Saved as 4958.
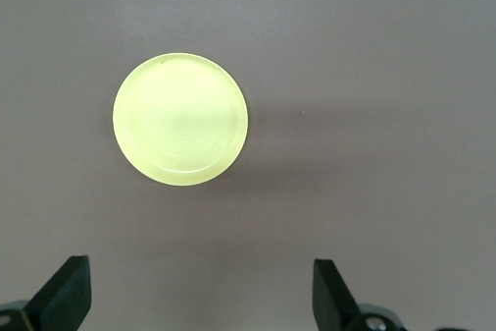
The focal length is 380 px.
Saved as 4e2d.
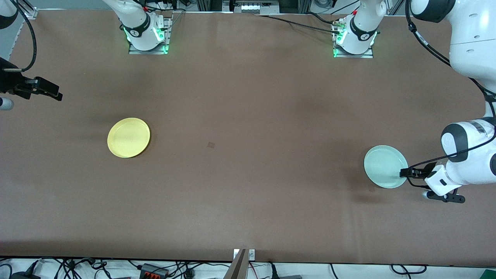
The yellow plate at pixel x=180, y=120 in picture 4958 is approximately 18.9 cm in width.
